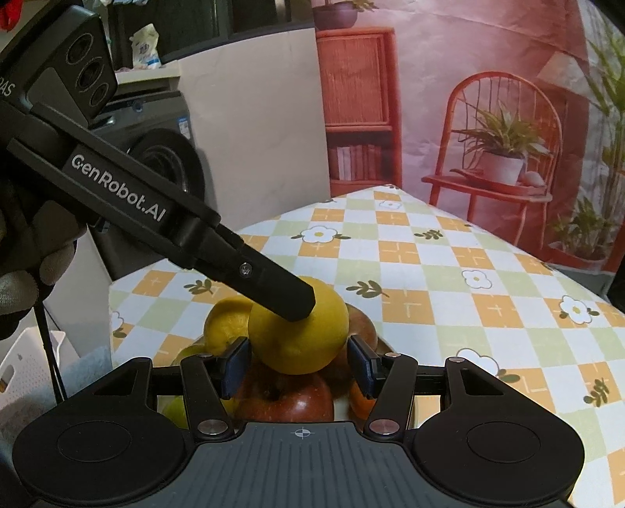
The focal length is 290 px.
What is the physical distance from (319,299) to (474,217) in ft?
2.770

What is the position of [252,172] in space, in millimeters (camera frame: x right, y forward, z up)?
(-201, 1188, 431)

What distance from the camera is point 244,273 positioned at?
0.091 metres

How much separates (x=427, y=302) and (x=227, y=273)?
0.876 feet

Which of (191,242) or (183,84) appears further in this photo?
(183,84)

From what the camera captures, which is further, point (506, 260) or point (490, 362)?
point (506, 260)

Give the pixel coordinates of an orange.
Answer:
(359,402)

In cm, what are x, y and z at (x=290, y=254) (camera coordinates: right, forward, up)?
(-1.2, 39.7, 2.5)

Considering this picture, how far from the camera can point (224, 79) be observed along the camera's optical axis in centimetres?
96.9

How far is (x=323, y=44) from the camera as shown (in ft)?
1.949

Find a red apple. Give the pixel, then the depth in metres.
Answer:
(285,399), 0.153 metres

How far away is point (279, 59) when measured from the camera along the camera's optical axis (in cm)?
88.3

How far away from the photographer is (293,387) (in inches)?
6.20

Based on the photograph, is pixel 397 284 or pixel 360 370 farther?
pixel 397 284

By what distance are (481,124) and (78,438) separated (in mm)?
898

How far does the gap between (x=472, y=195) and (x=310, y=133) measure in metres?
0.633

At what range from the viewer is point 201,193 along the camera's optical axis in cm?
116.2

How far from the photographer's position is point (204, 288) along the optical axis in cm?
35.4

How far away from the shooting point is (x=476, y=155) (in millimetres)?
661
